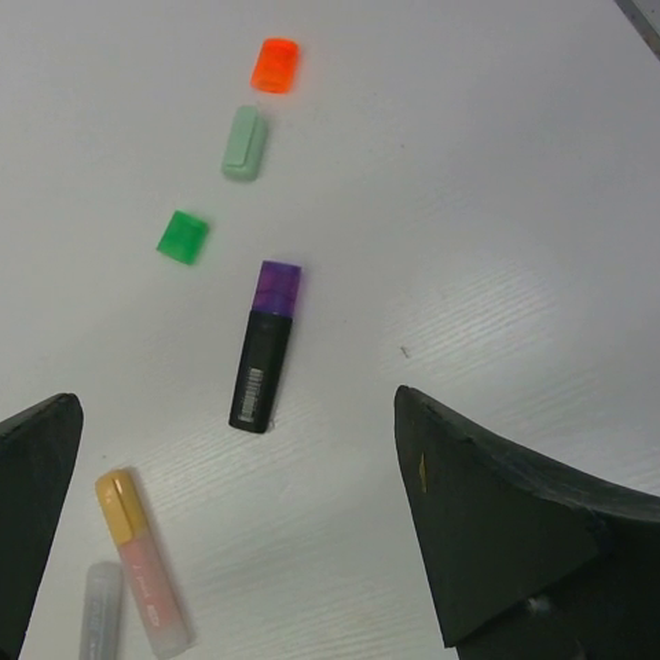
(1) how much left or right till im lined up with the purple cap @ x=281, y=278
(Unit: cm)
Solution: right 2.2
(2) Give the along-axis distance from the fingertip plane to the purple cap @ x=281, y=278. (Unit: cm)
Solution: 15.7
(3) Tell me the gap between the fingertips and the orange cap @ x=277, y=61. (Unit: cm)
Solution: 28.8
(4) How far is the yellow cap @ x=116, y=488 from where the fingertips are? (Unit: cm)
Solution: 22.7
